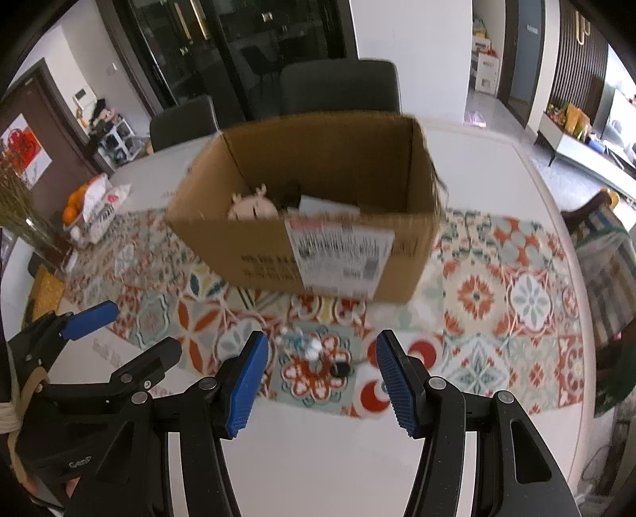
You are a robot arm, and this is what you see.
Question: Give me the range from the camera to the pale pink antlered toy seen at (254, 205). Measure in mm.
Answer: 278 mm.

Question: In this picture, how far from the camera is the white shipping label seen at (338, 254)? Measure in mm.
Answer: Around 196 mm.

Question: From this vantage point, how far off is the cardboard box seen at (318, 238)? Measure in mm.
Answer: About 181 mm from the camera.

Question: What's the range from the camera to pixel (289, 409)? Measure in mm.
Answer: It's 236 mm away.

